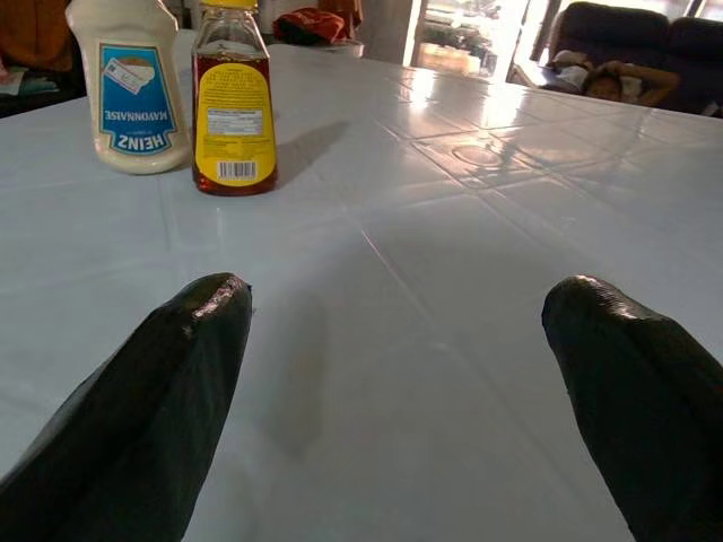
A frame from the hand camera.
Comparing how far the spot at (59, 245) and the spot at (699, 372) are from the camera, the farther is the spot at (59, 245).
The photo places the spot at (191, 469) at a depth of 7.0 cm.
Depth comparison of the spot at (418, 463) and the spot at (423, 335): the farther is the spot at (423, 335).
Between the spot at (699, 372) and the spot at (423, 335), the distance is 14.6 cm.
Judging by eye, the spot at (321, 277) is 23.7 cm from the camera.
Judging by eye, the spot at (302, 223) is 28.4 cm from the camera.
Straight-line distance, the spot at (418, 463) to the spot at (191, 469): 9.9 cm.
